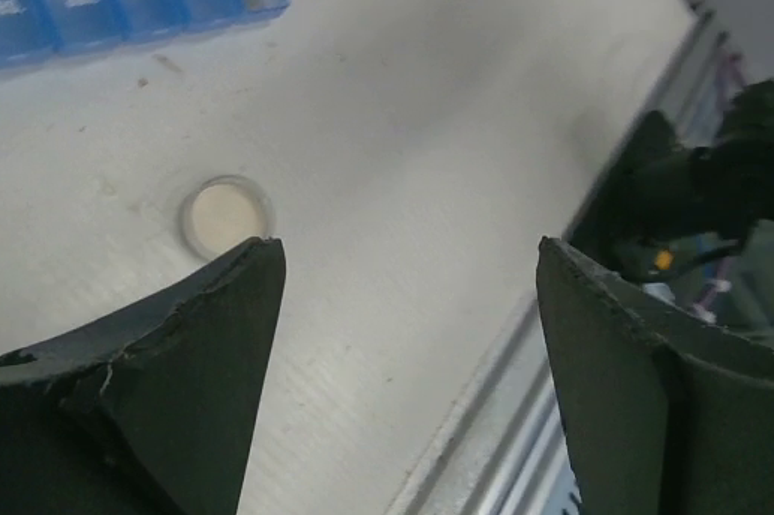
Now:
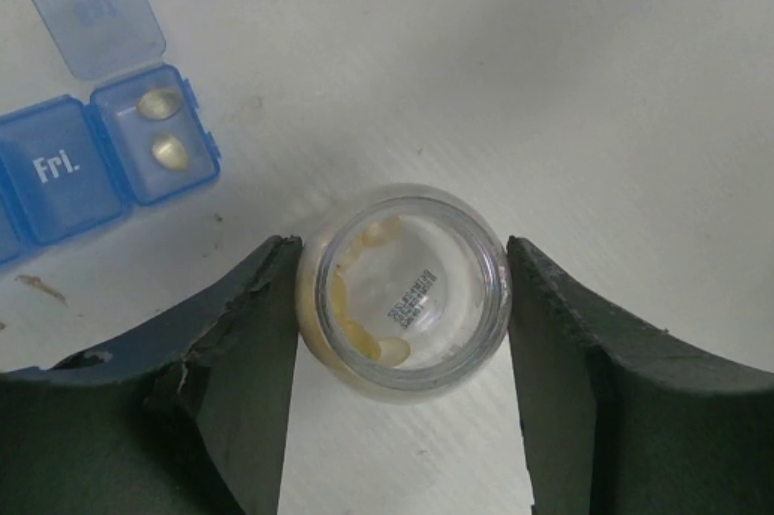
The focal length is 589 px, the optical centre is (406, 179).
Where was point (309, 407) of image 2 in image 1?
[328, 164]
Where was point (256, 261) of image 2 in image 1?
on the gripper
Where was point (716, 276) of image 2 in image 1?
[537, 132]
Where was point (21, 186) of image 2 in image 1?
out of view
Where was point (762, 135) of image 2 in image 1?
[553, 62]
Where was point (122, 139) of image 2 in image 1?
out of view
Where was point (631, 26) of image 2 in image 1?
out of view
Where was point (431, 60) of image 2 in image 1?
out of view
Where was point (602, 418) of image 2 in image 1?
on the gripper
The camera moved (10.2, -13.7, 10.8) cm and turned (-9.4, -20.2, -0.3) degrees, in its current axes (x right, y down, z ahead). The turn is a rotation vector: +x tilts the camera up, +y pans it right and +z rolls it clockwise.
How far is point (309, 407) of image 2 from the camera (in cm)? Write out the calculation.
Match in image 1: (328, 164)
Lens distortion: small
Without the rotation = (328, 164) rotated by (9.4, 20.2, 0.3) degrees = (540, 64)
Disparity in y = 64 - 407 = -343 px
Pixels from centre = 64 - 179 = -115 px
Depth = (focal length * move down - pixels from centre * move ahead) / disparity = (589 * (-13.7) - (-115) * 10.8) / (-343) = (-8069.3 - (-1242)) / (-343) = -6827.3 / (-343) = 19.9 cm
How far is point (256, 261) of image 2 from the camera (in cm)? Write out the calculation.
Match in image 1: it moves with the camera, so can't triangulate
Depth ≈ 12.3 cm
